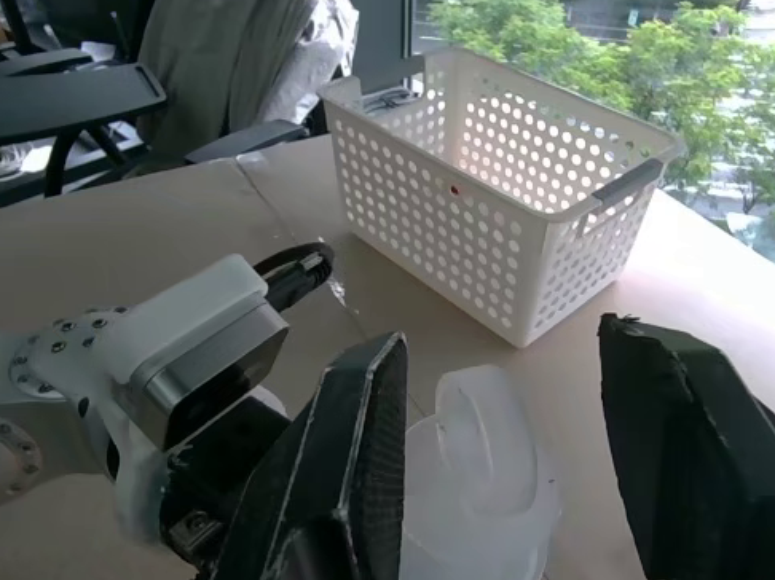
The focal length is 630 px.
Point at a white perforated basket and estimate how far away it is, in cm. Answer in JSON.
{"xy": [514, 230], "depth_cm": 42.0}
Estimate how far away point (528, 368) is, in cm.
47.2
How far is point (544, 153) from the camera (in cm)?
55.2
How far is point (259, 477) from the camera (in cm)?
6.5
